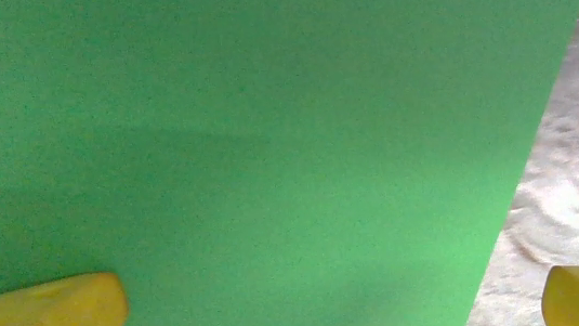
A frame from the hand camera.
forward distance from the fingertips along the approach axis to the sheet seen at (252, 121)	1.5 centimetres.
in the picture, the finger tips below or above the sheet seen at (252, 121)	Below.
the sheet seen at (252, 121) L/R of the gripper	Left.
